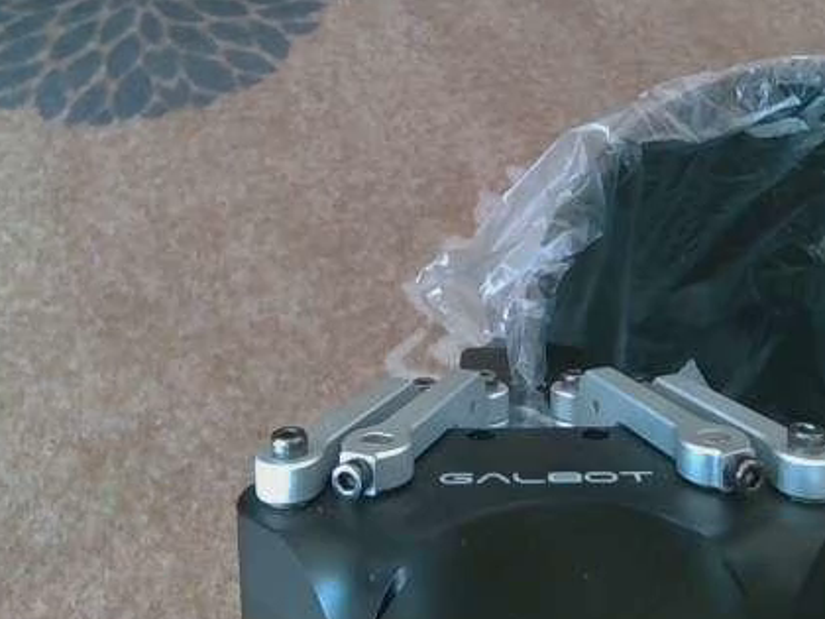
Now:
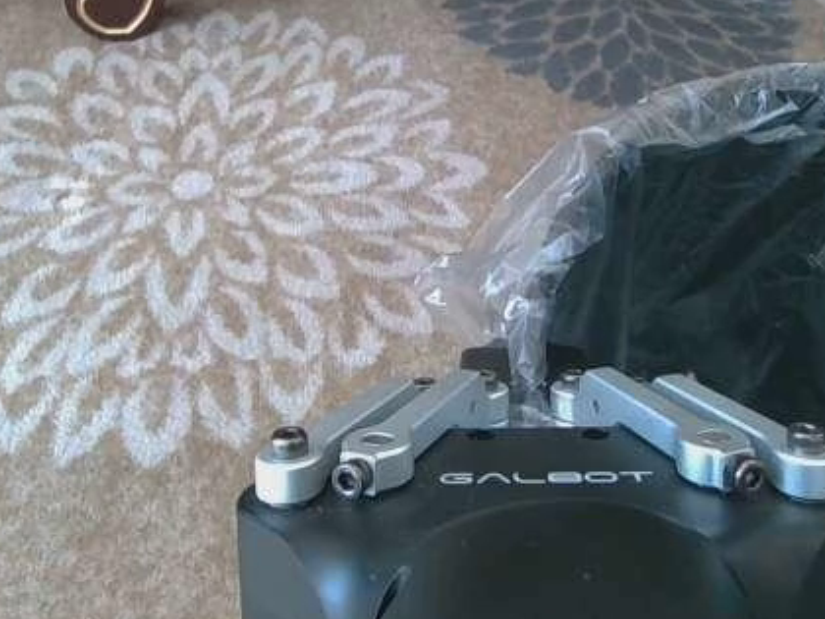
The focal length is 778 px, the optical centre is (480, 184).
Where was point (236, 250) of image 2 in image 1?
out of view
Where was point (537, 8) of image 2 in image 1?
[34, 23]
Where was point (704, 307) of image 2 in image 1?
moved
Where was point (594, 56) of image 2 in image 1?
[98, 66]
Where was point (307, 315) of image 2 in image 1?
out of view
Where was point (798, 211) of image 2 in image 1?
moved
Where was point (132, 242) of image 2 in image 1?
out of view
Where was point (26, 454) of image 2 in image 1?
out of view
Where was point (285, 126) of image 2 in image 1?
out of view
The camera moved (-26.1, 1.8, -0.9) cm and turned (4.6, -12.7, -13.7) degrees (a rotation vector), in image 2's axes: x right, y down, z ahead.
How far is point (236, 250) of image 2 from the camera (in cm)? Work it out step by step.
Match in image 1: out of view, so can't triangulate
Depth by eye ≈ 56.3 cm
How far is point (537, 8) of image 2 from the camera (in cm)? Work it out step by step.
Match in image 1: (34, 23)
Lens distortion: small
Corrected for the turn = (34, 23) rotated by (-4.6, 12.7, 13.7) degrees = (281, 27)
Shift in x = 281 − 537 = -256 px
Pixels from centre = 281 − 480 = -199 px
Depth = (focal length × move right − pixels from centre × move ahead) ÷ shift = (778 × (-26.1) − (-199) × (-0.9)) ÷ (-256) = (-20305.8 − 179.1) ÷ (-256) = -20484.9 ÷ (-256) = 80.0 cm
